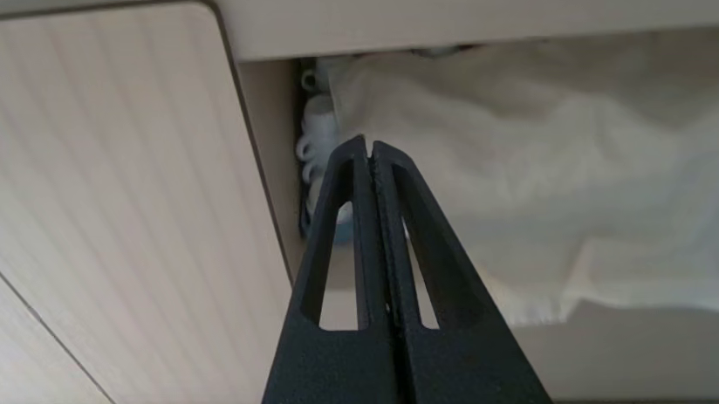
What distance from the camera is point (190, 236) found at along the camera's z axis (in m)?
0.700

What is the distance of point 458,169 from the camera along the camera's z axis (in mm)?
776

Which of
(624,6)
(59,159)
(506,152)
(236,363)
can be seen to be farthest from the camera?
(236,363)

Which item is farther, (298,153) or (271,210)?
(298,153)

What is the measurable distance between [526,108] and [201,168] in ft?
1.396

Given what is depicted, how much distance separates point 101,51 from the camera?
50.7 centimetres

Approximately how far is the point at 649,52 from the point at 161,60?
2.124 ft

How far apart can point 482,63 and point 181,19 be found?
0.463 metres

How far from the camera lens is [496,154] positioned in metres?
0.768

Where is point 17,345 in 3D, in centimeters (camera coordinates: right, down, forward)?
(-57.6, 24.2, 92.6)

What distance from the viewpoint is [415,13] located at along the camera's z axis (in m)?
0.497

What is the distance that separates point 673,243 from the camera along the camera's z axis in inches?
30.87

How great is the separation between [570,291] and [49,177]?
67.8 cm

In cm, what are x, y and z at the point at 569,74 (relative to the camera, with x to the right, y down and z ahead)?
(27.2, -16.7, 75.7)

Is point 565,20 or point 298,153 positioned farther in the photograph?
point 298,153

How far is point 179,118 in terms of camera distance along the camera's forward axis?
56.4cm

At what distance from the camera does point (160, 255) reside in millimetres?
732

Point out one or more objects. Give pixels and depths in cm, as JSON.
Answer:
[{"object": "cabinet door", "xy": [49, 210], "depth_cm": 67.1}]
